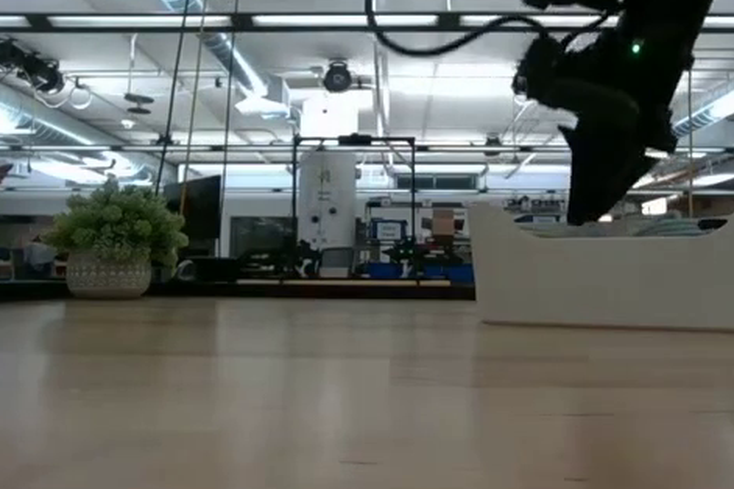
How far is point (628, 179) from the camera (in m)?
0.405
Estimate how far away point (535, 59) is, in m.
0.389
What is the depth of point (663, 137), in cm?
45.1
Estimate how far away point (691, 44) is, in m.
0.358
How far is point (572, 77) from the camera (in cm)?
32.5
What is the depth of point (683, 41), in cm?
34.4
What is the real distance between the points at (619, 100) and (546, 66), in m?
0.093
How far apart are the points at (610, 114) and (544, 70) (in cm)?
9.3
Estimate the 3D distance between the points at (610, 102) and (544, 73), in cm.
8.8
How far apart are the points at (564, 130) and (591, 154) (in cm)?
3.1
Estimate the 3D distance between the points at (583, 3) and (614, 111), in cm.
11.2
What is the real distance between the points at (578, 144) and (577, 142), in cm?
0.2
